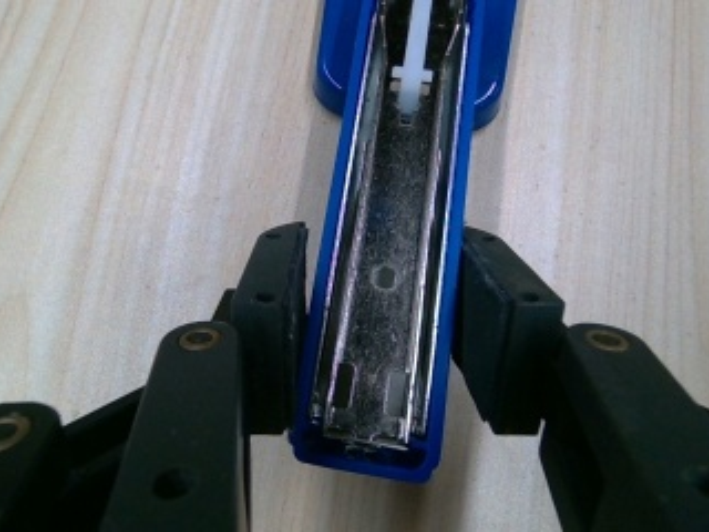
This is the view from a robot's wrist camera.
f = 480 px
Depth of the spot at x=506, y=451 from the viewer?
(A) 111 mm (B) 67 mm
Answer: (A) 111 mm
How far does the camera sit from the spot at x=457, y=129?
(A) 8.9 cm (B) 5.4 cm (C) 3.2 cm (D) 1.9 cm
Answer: (A) 8.9 cm
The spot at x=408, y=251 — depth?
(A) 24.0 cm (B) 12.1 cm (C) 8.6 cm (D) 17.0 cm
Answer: (C) 8.6 cm
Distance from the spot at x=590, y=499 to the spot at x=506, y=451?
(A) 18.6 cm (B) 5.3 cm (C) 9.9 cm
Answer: (B) 5.3 cm
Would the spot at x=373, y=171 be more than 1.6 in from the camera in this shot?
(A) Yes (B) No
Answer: (A) Yes
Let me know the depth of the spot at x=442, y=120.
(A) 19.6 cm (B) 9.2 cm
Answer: (B) 9.2 cm
